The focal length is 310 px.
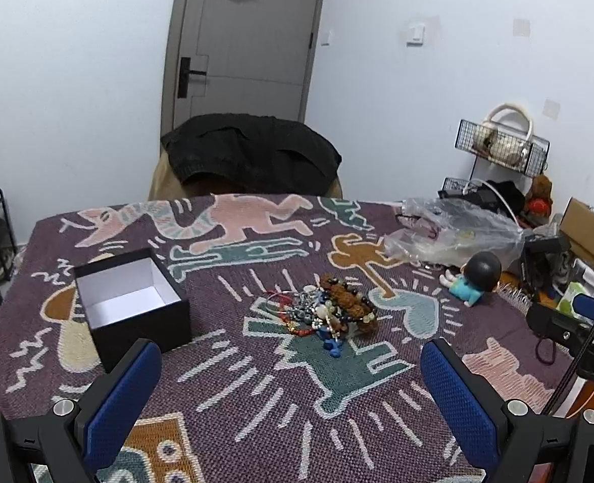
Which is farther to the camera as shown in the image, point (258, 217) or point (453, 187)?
point (453, 187)

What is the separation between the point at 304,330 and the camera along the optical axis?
34.3 centimetres

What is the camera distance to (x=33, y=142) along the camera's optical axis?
116.5 cm

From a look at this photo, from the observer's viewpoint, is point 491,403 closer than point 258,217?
Yes

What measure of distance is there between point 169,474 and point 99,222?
0.447 m

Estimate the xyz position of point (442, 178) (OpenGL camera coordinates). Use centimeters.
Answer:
(54.5, 23.9, -105.9)

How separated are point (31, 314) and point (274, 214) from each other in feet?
1.510

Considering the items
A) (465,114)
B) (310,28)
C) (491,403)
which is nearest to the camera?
(491,403)

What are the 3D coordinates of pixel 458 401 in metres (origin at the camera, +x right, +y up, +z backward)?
(0.050, -0.049, -0.078)

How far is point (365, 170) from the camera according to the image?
4.751 feet

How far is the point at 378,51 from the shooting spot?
1.233 m

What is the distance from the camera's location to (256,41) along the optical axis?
4.959 ft

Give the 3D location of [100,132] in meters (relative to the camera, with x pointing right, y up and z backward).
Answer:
(-1.054, 0.598, -1.365)

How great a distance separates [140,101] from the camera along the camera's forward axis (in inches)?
55.12

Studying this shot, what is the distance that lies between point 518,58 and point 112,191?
2.003m

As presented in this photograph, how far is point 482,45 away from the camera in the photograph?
0.777m

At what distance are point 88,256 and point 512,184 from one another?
1.029 metres

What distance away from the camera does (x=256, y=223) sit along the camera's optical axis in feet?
1.907

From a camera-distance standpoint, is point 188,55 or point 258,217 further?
point 188,55

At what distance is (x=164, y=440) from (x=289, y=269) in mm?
305

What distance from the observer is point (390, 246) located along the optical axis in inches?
20.68

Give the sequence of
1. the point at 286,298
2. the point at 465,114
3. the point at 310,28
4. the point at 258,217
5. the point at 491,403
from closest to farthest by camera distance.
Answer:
the point at 491,403 < the point at 286,298 < the point at 258,217 < the point at 465,114 < the point at 310,28

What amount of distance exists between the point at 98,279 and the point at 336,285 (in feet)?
0.933
